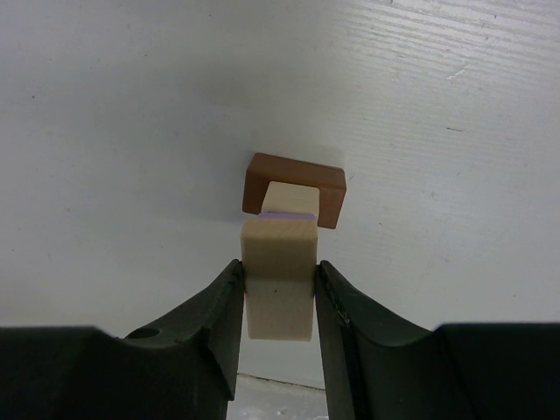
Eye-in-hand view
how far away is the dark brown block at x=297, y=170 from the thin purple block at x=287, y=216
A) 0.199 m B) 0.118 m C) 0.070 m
C)
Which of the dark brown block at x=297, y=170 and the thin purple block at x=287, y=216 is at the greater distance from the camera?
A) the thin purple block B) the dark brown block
B)
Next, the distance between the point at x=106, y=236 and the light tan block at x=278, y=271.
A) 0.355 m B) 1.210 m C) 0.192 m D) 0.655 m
C)
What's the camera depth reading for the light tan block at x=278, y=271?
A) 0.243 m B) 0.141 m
B)
